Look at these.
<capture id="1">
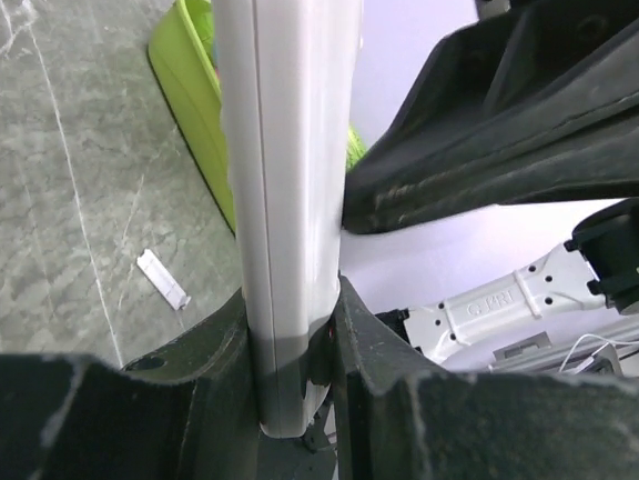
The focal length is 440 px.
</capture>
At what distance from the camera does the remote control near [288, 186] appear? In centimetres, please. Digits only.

7.2

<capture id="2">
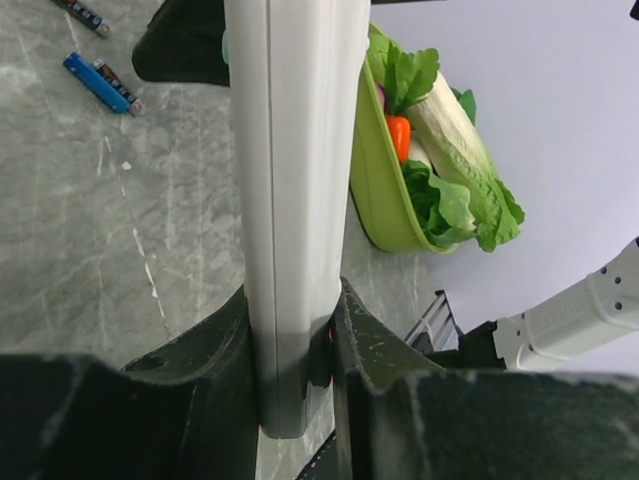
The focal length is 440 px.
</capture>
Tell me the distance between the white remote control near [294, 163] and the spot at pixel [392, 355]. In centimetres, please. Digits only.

4.1

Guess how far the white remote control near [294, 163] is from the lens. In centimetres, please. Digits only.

7.0

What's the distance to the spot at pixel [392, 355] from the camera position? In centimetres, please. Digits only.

8.3

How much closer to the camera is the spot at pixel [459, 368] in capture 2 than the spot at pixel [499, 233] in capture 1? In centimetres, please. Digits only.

22.6

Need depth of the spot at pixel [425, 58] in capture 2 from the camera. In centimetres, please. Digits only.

55.0

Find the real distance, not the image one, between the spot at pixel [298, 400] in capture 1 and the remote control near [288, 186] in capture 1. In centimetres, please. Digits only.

6.2

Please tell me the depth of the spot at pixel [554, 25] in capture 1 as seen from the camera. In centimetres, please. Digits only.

11.3

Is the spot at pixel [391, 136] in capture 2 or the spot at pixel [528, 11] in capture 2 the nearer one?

spot at pixel [391, 136] in capture 2

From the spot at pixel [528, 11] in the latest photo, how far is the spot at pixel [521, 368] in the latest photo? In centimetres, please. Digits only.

58.6

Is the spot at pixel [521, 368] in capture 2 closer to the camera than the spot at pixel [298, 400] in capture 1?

No.

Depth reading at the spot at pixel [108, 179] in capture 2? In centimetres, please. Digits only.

26.6

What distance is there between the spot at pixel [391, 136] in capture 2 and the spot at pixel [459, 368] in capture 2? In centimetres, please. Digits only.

30.8

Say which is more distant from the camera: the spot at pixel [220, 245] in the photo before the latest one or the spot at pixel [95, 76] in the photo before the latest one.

spot at pixel [220, 245] in the photo before the latest one

